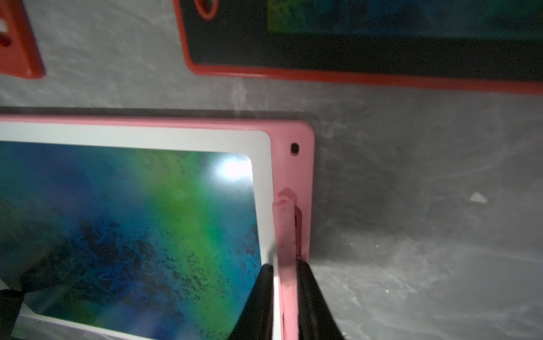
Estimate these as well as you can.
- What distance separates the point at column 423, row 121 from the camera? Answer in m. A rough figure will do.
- about 0.07 m
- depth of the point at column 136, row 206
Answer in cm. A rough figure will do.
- about 10 cm
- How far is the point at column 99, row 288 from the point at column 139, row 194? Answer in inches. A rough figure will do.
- about 4 in
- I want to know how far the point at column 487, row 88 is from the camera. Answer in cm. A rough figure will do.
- about 6 cm
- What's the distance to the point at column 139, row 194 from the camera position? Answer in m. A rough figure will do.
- about 0.10 m
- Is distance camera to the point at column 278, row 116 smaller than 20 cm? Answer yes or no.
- yes
